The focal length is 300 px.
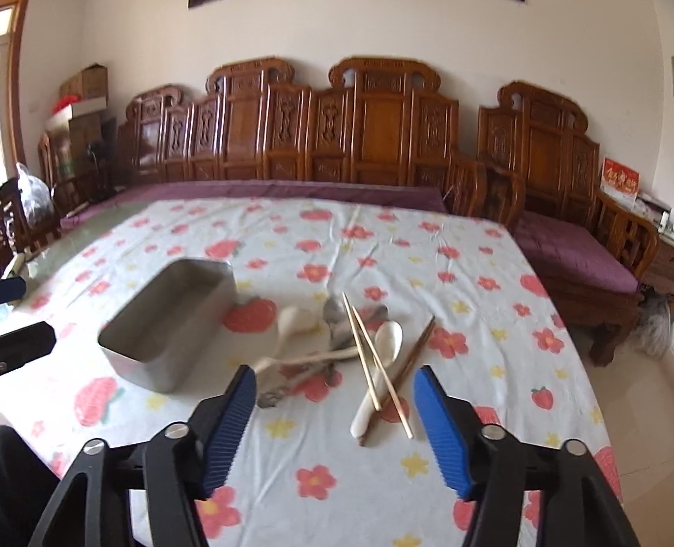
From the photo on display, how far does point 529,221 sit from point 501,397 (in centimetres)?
101.5

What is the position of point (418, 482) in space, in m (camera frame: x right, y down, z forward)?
(0.073, 0.184, 0.215)

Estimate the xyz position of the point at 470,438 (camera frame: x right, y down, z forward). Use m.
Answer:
(0.038, 0.045, 0.070)

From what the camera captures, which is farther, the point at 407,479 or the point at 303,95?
the point at 303,95

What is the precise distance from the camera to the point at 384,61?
3.783 feet

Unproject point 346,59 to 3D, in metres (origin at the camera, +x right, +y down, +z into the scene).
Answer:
(0.046, -1.027, 1.181)

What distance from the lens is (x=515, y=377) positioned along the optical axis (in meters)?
0.31

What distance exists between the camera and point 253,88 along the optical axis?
4.319 feet

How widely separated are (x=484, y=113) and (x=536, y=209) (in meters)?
0.51

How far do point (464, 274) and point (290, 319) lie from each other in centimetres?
32.6

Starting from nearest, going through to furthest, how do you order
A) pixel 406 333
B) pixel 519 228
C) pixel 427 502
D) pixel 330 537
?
1. pixel 330 537
2. pixel 427 502
3. pixel 406 333
4. pixel 519 228

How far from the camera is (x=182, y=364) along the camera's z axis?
30.1 centimetres

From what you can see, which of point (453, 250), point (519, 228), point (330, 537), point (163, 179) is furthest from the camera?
point (163, 179)

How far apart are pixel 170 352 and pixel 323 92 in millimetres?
1389

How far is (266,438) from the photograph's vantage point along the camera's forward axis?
254 millimetres

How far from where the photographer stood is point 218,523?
174 millimetres

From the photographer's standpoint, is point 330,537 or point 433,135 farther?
point 433,135

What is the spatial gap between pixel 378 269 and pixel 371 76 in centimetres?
114.9

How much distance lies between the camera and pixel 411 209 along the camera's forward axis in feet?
3.60

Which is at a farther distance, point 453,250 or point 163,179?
point 163,179

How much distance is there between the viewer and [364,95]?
1245 millimetres

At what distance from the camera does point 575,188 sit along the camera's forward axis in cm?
111.7

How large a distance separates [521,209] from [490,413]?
0.70 meters
